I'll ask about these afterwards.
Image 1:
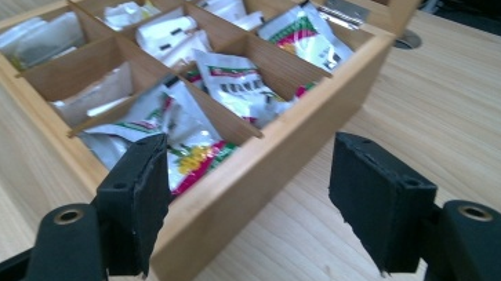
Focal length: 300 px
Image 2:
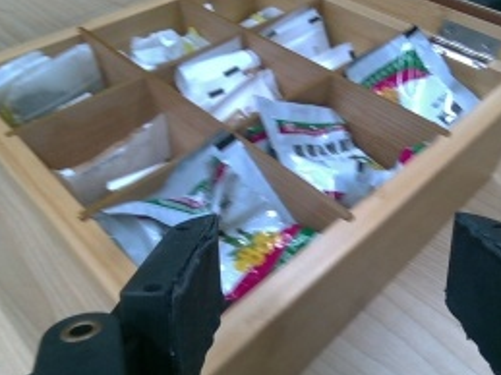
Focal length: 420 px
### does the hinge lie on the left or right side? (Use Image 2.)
right

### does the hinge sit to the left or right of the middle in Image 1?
right

